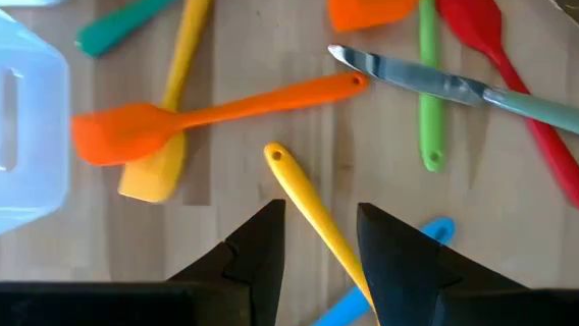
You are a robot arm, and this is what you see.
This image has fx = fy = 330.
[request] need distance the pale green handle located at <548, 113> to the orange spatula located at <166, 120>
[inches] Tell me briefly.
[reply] Approximately 10.5 inches.
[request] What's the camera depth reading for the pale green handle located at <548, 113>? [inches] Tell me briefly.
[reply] The camera is 9.1 inches from the pale green handle located at <548, 113>.
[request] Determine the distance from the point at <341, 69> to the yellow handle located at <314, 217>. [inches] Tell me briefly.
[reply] Somewhere around 4.3 inches.
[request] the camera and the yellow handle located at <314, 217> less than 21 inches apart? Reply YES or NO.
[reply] YES
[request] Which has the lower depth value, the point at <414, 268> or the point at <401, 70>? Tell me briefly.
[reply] The point at <414, 268> is the nearer one.
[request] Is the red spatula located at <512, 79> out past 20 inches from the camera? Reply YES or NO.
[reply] NO
